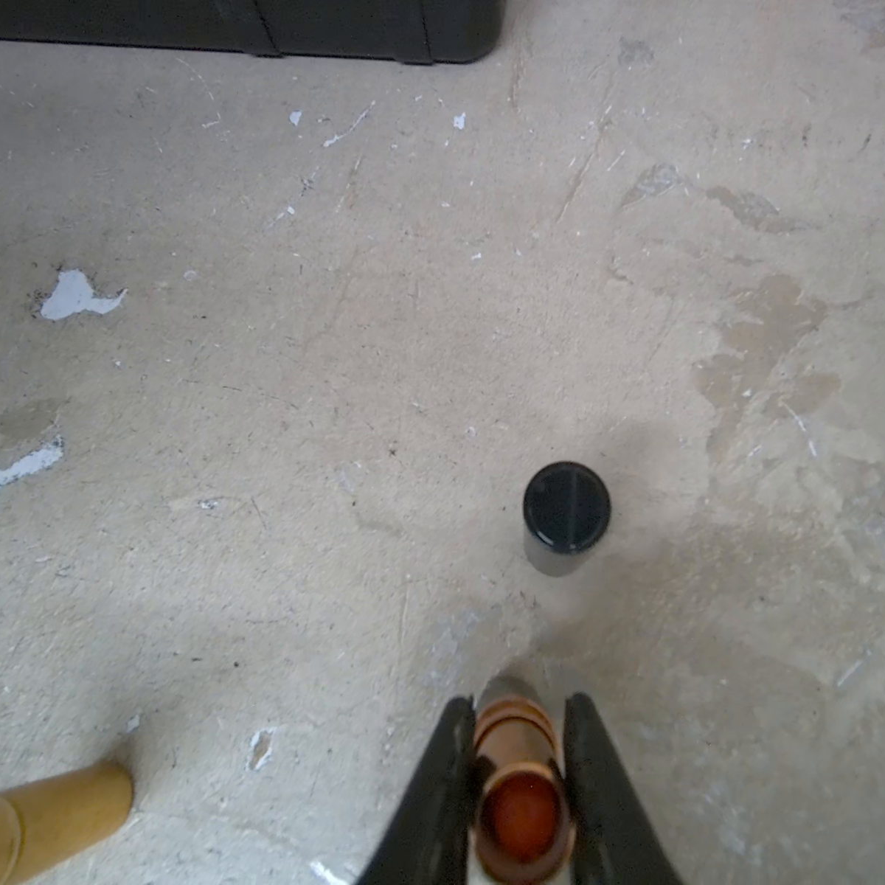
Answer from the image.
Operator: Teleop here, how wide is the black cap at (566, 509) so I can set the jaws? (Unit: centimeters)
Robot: Around 1.9 cm across.
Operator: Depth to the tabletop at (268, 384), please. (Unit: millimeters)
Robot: About 175 mm from the camera.
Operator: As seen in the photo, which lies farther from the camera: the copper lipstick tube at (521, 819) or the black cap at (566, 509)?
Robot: The black cap is deeper.
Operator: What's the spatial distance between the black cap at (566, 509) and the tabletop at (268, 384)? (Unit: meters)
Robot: approx 0.122 m
